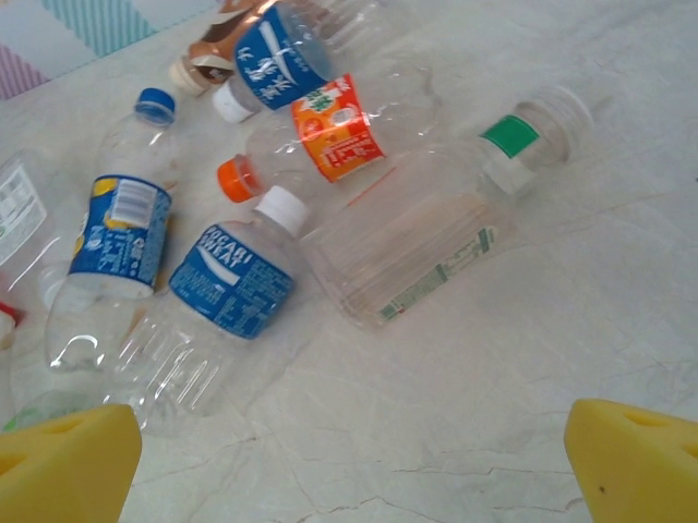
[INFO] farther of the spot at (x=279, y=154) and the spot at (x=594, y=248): The spot at (x=279, y=154).
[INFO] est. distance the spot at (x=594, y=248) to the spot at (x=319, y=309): 16.3 cm.
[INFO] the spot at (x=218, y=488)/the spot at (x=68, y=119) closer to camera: The spot at (x=218, y=488).
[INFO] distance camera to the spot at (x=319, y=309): 27.6 cm.
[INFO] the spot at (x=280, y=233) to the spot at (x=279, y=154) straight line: 5.3 cm.
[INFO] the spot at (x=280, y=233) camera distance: 26.0 cm.
